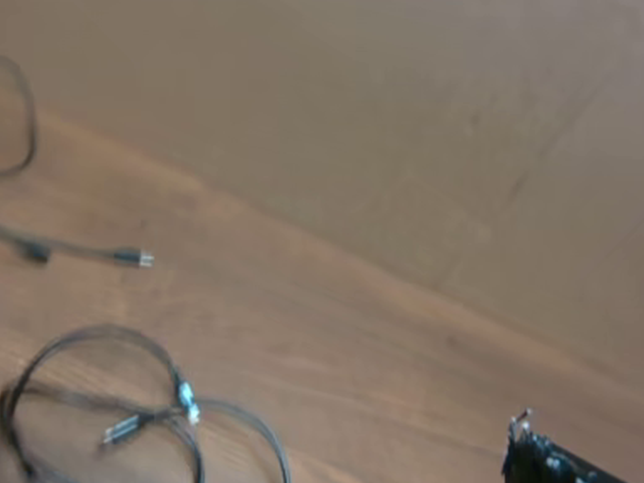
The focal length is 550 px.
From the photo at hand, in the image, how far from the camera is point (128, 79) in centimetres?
68.2

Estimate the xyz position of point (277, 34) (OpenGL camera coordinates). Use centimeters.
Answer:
(-5.5, 24.5, -65.4)

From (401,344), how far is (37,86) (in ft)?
1.887

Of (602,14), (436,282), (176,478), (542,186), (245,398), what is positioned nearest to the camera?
(176,478)

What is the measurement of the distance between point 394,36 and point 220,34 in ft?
0.673

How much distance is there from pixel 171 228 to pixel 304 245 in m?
0.188

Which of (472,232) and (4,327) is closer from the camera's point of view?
(4,327)

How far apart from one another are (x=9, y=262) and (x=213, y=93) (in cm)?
34.1

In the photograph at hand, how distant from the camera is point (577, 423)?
0.719 metres

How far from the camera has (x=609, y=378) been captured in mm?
858

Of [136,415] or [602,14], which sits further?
[602,14]

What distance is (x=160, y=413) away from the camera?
419 mm

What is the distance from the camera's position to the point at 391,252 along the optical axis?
31.37 inches

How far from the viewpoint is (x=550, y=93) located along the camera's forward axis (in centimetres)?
68.4

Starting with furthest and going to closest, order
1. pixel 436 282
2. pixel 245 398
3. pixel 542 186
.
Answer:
pixel 436 282 → pixel 542 186 → pixel 245 398

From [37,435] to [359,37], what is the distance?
53.6 centimetres

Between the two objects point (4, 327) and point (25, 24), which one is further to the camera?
point (25, 24)

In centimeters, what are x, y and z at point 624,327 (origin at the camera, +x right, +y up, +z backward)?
(43.6, -12.7, -84.7)

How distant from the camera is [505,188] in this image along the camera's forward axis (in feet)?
2.443

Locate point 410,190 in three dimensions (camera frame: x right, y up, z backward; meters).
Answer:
(0.114, 0.067, -0.749)

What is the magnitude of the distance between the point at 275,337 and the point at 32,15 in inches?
19.67

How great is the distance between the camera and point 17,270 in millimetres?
457

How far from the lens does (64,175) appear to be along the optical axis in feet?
1.954
